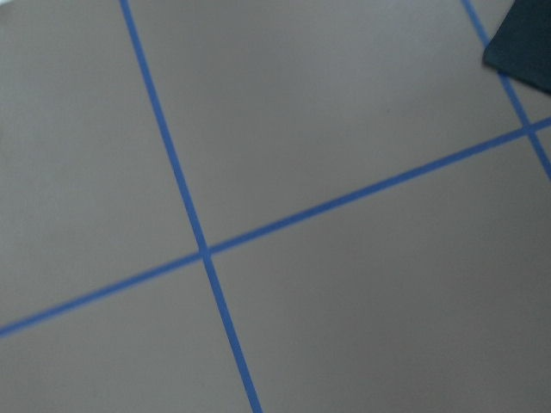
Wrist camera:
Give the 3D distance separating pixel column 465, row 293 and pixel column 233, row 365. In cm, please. 26.7 centimetres
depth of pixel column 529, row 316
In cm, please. 43.5 centimetres
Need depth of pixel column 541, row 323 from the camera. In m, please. 0.433 metres
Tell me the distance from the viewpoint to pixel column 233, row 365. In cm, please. 44.0 centimetres
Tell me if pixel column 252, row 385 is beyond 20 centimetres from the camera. yep
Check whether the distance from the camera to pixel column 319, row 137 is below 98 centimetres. yep
